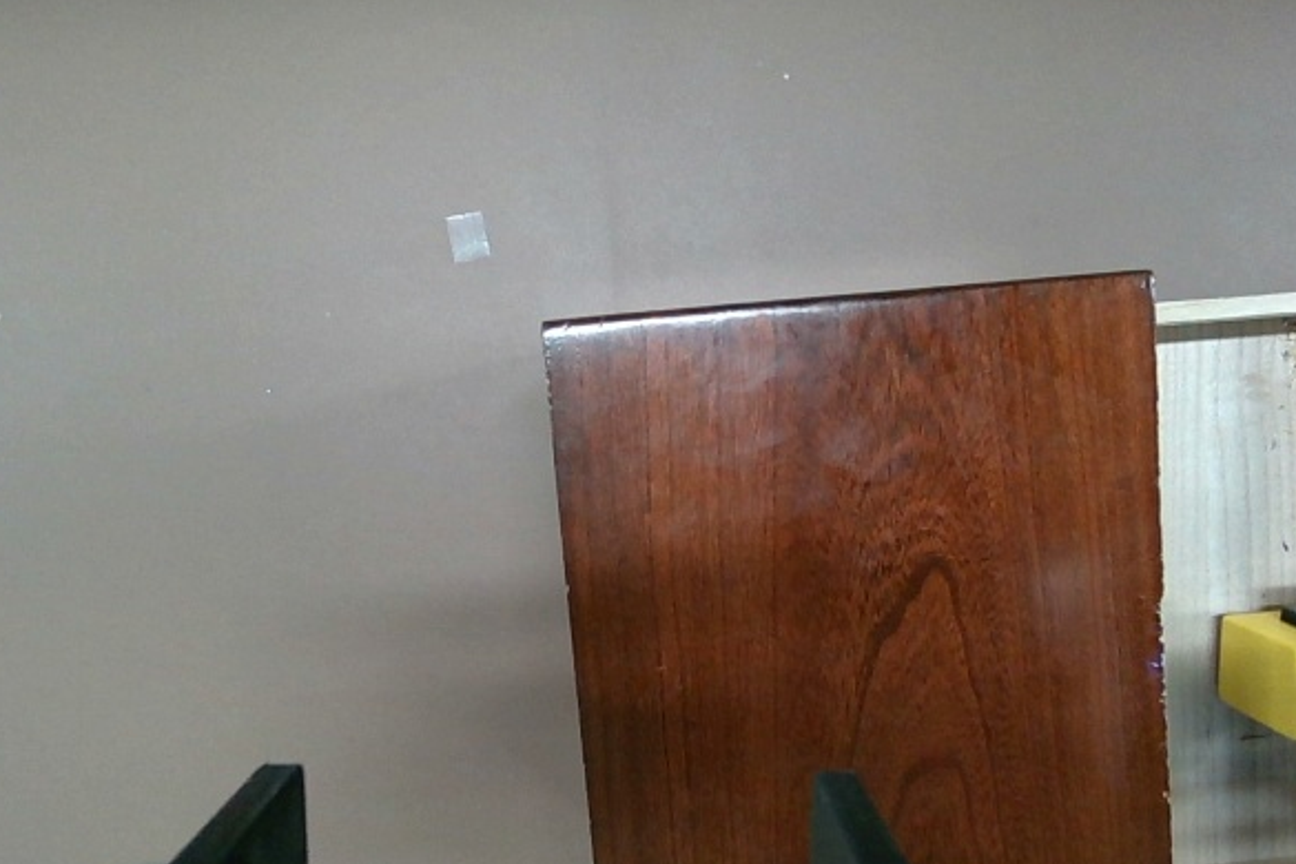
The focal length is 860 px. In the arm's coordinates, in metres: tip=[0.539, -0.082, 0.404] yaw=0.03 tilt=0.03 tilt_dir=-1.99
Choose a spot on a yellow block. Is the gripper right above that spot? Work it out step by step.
Yellow block: at (1263, 654)
Going straight down, the gripper lands at: (596, 556)
Offset right in the image ≈ 0.338 m
Offset up in the image ≈ -0.073 m
Image right, in the arm's axes = (cos(yaw), sin(yaw)) = (cos(0.03), sin(0.03)) = (1.000, 0.030)
Image up, in the arm's axes = (-sin(yaw), cos(yaw)) = (-0.030, 1.000)
Move = offset right * image right + offset up * image up = 0.338 * (1.000, 0.030) + (-0.073) * (-0.030, 1.000) = (0.340, -0.063) m
Target = tip + move = (0.539, -0.082) + (0.340, -0.063) = (0.879, -0.145) m
Length of the move = sqrt(0.340^2 + (-0.063)^2) = 0.346 m
Lined up (within 0.02 m)? 0.346 >= 0.02, so no
